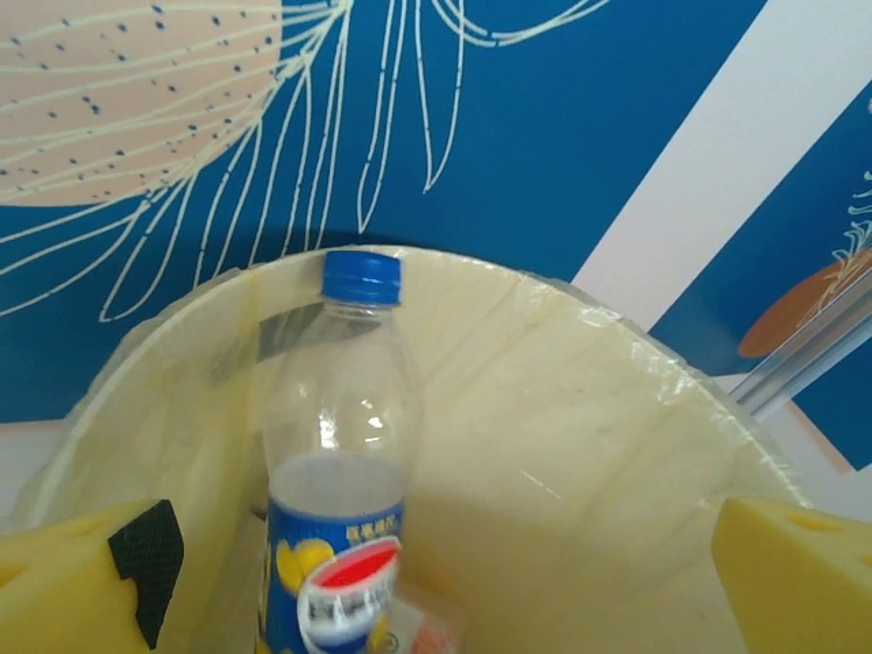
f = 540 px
fingers to the blue cap forward along the gripper's pointing direction:
5 in
the blue label forward offset from fingertips along the gripper's pointing direction:
3 in
left-right and up-down from the tool axis to the blue label:
2 in to the left / 4 in down
